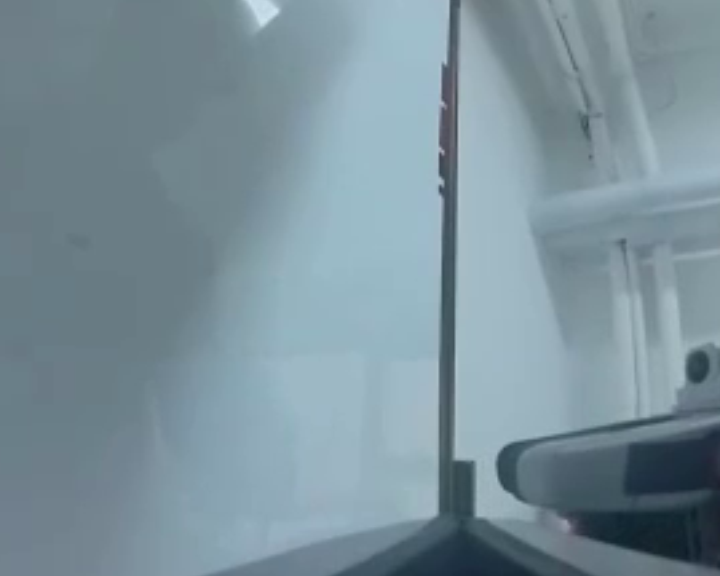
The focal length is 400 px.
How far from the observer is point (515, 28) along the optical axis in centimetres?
187.2

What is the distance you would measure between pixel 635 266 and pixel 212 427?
1.89m

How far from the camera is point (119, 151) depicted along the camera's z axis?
164 millimetres

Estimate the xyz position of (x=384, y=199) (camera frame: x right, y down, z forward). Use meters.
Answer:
(0.017, -0.065, 0.297)

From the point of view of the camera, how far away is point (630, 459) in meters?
0.12

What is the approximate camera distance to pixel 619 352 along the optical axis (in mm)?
1466

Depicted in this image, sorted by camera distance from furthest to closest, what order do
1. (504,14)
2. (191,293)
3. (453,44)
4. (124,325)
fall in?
(504,14), (453,44), (191,293), (124,325)

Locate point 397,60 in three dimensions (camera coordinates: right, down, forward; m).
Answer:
(0.026, -0.204, 0.341)

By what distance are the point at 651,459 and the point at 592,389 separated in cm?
186.8

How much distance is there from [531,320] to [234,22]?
1479 millimetres

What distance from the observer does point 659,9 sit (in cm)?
167.0

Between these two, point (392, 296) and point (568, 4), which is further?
point (568, 4)

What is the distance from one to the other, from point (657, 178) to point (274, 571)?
173.1 centimetres

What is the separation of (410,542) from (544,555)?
1.29 inches

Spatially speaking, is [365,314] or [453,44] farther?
[453,44]

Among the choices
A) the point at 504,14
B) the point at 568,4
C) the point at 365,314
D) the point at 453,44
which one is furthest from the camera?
the point at 504,14

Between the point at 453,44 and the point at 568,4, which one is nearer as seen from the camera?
the point at 453,44

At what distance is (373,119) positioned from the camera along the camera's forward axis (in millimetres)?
303

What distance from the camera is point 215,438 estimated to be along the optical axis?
17.7 centimetres

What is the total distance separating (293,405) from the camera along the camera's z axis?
8.34 inches

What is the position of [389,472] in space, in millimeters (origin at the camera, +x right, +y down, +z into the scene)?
(16, 123, 254)

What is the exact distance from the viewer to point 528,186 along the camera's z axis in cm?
167.2

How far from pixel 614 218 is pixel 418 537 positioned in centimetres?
171.5
